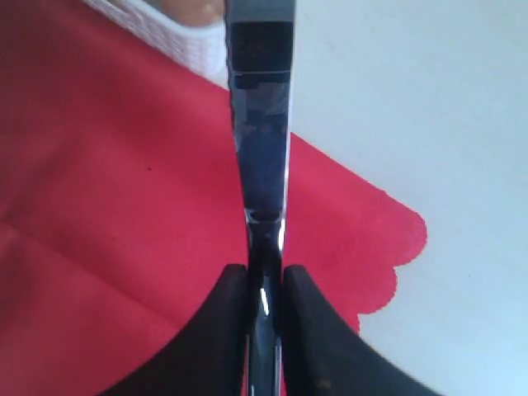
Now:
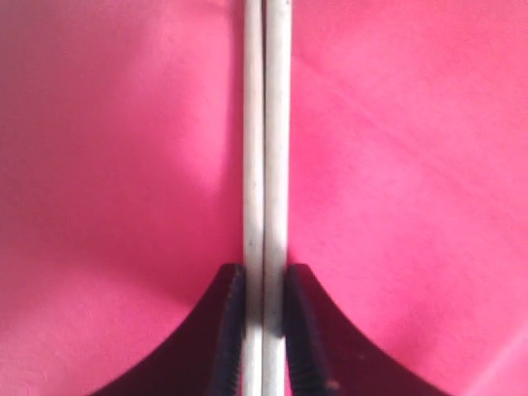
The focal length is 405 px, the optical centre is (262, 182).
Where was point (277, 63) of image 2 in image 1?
out of view
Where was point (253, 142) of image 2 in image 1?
out of view
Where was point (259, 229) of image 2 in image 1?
out of view
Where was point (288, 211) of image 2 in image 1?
out of view
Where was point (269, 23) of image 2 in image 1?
out of view
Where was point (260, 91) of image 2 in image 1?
out of view
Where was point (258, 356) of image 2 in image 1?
out of view
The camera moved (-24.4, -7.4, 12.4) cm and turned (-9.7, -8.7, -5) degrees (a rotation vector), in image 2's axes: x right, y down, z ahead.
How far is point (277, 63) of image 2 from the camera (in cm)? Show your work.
Match in image 1: out of view, so can't triangulate
Depth ≈ 10.7 cm
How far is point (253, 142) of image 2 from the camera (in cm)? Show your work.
Match in image 1: out of view, so can't triangulate
Depth ≈ 11.0 cm
